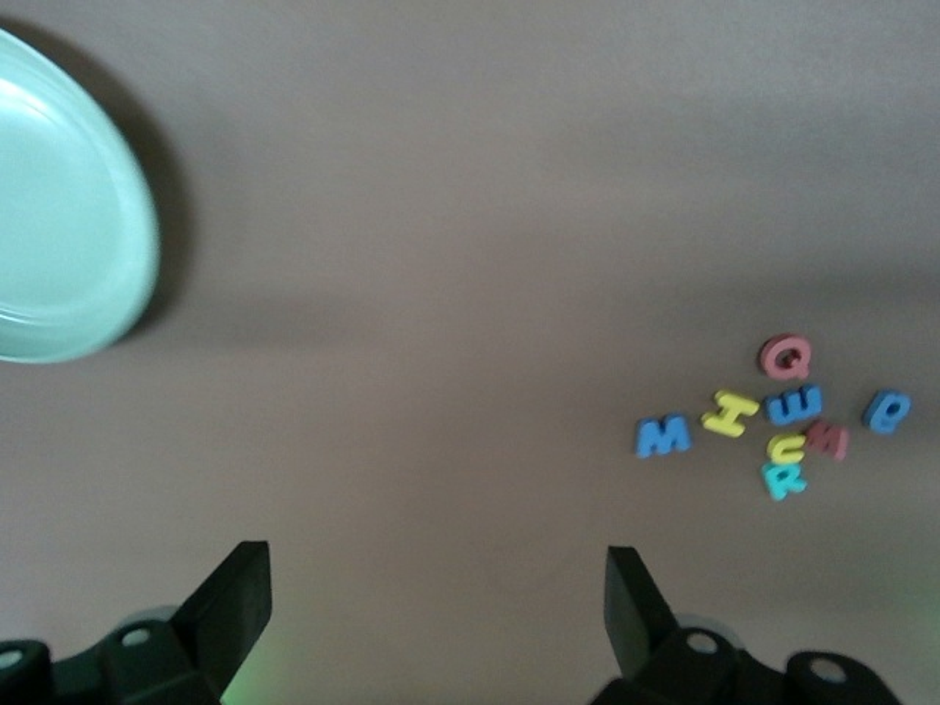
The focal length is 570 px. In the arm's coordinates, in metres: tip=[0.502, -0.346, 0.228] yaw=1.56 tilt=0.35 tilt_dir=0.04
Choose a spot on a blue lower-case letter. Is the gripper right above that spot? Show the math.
Blue lower-case letter: pixel (664, 436)
Spot straight below the gripper: (450, 301)
Offset right in the image ≈ 0.156 m
Offset up in the image ≈ -0.110 m
Image right, in the arm's axes = (cos(yaw), sin(yaw)) = (cos(1.56), sin(1.56)) = (0.011, 1.000)
Image up, in the arm's axes = (-sin(yaw), cos(yaw)) = (-1.000, 0.011)
Move = offset right * image right + offset up * image up = 0.156 * (0.011, 1.000) + (-0.110) * (-1.000, 0.011) = (0.112, 0.155) m
New position = tip + move = (0.502, -0.346) + (0.112, 0.155) = (0.614, -0.191) m
Length of the move = sqrt(0.112^2 + 0.155^2) = 0.191 m
Lined up (within 0.02 m)? 0.191 >= 0.02, so no
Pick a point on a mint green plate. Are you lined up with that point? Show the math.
Mint green plate: pixel (80, 248)
Spot straight below the gripper: (450, 301)
Offset right in the image ≈ -0.230 m
Offset up in the image ≈ 0.045 m
Image right, in the arm's axes = (cos(yaw), sin(yaw)) = (cos(1.56), sin(1.56)) = (0.011, 1.000)
Image up, in the arm's axes = (-sin(yaw), cos(yaw)) = (-1.000, 0.011)
Move = offset right * image right + offset up * image up = -0.230 * (0.011, 1.000) + 0.045 * (-1.000, 0.011) = (-0.048, -0.230) m
New position = tip + move = (0.502, -0.346) + (-0.048, -0.230) = (0.454, -0.576) m
Length of the move = sqrt((-0.048)^2 + (-0.230)^2) = 0.235 m
Lined up (within 0.02 m)? 0.235 >= 0.02, so no
